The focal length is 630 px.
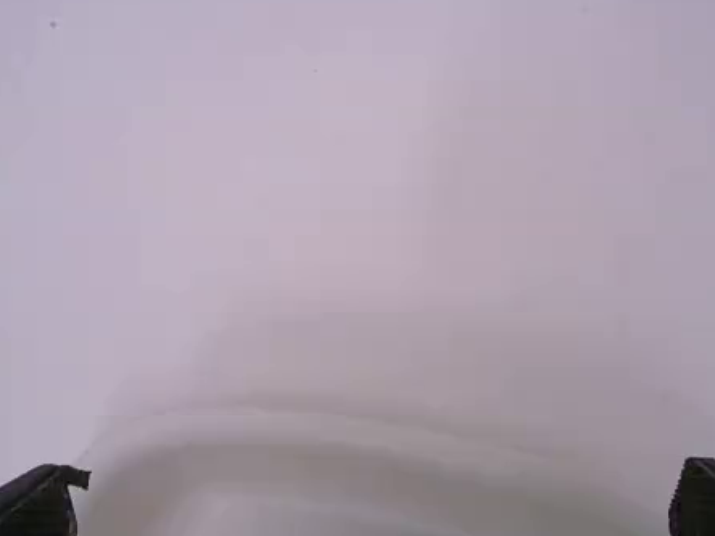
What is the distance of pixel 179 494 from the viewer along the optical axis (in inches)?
8.18

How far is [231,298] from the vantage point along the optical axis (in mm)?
243

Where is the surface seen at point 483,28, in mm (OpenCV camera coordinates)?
(55, -105, 275)

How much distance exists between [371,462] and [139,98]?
19.6cm

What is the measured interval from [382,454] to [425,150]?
0.129m

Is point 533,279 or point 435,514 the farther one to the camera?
point 533,279

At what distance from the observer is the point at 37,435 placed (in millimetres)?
233

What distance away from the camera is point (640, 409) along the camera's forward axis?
0.206 m

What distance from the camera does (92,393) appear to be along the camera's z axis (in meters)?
0.236

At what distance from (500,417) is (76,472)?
0.440ft

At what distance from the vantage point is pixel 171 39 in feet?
0.977

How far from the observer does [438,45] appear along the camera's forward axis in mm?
275

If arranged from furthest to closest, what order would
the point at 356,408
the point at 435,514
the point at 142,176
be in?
the point at 142,176 > the point at 356,408 > the point at 435,514

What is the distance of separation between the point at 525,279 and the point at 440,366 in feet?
0.147

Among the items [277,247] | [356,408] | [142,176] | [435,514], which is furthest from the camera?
[142,176]

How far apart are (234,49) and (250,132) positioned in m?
0.048

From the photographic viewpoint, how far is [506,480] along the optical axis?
0.181 m

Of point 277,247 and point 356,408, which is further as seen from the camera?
point 277,247

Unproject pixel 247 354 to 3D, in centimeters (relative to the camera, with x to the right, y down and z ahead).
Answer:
(-4.0, 3.2, 23.3)

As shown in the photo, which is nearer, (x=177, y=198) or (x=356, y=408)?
(x=356, y=408)

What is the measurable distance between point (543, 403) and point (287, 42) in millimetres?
191

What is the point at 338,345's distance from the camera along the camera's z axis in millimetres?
229

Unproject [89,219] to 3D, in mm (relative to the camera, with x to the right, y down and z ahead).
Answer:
(-112, -20, 266)
